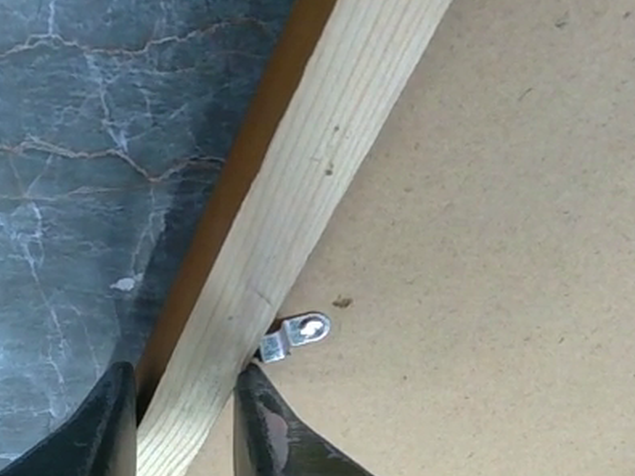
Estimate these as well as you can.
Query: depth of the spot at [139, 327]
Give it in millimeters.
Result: It's 148 mm away.
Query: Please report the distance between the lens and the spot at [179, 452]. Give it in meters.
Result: I'd estimate 0.143 m.
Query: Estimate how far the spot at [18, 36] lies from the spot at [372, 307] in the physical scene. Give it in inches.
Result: roughly 3.4 in
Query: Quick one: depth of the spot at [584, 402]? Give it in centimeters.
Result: I'd say 17.6 cm.
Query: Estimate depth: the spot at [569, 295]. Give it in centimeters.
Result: The depth is 15.4 cm.
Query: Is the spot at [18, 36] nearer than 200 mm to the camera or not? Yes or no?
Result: yes
